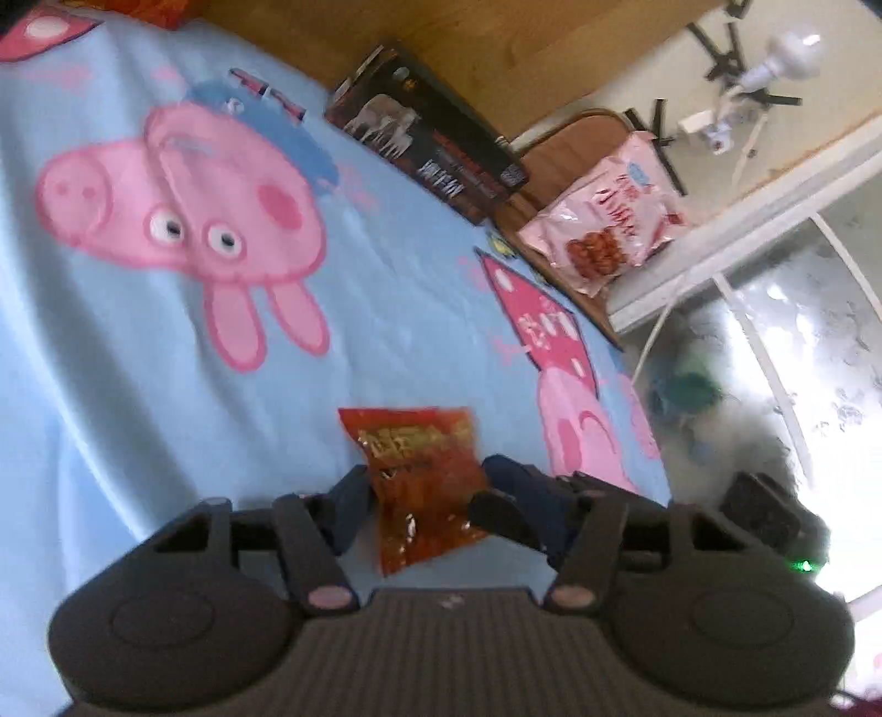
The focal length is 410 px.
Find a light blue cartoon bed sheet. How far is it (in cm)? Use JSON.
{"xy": [215, 272], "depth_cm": 14.2}
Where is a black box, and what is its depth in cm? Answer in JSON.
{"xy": [393, 105], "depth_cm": 28.1}
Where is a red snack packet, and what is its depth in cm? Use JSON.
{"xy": [427, 474], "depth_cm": 16.7}
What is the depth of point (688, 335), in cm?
68.8
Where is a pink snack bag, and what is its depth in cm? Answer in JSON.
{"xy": [623, 210], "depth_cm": 47.0}
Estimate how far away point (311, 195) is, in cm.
21.2
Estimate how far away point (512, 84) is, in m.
0.391
